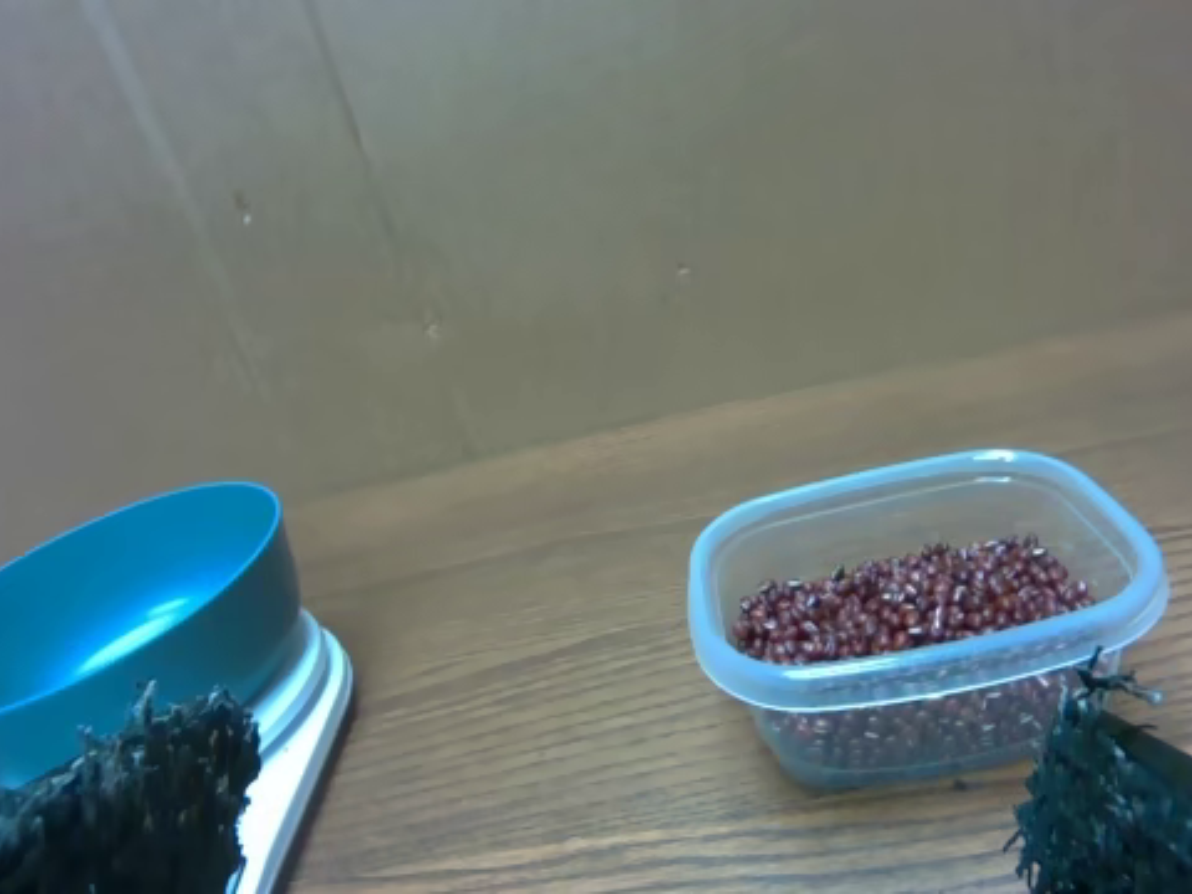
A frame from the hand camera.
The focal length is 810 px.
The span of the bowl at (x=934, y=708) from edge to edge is 15.2 cm.
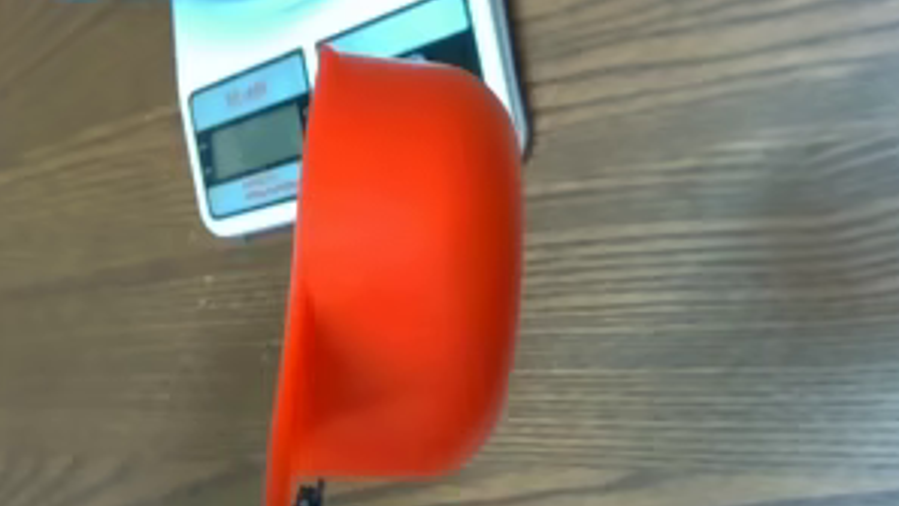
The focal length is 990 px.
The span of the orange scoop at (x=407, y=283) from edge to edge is 2.7 cm.
